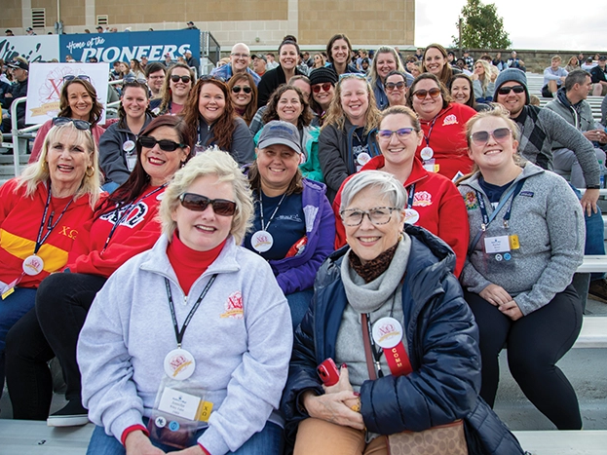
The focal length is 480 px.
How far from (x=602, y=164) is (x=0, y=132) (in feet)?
26.9

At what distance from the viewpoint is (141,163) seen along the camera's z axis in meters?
2.62

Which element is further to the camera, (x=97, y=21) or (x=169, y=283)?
(x=97, y=21)

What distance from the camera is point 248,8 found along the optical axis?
928 inches

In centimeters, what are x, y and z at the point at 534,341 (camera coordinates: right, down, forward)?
(104, 51, 214)

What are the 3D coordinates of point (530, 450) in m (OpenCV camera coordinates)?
(0.95, 0.93, 1.99)

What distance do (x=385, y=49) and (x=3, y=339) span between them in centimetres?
407

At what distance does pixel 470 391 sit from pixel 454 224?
1.04m

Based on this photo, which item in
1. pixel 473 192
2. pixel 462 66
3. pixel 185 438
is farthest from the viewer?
pixel 462 66

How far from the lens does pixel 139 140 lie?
260 centimetres

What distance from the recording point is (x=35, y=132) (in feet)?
22.8

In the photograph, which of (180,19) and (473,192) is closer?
(473,192)

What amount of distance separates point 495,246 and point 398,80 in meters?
2.23

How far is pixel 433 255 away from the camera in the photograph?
179 cm

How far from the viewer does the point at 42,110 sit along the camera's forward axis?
6.49 metres

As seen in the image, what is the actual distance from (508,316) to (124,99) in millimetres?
3467

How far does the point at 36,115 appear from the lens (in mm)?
6464

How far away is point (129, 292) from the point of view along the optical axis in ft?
5.91

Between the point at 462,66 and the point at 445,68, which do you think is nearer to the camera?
the point at 445,68

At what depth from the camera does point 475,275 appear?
241 centimetres

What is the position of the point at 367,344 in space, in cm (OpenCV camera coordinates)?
(24, 43, 175)

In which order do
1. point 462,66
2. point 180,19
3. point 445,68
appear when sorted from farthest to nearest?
point 180,19 → point 462,66 → point 445,68

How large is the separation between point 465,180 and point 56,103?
5.93 metres
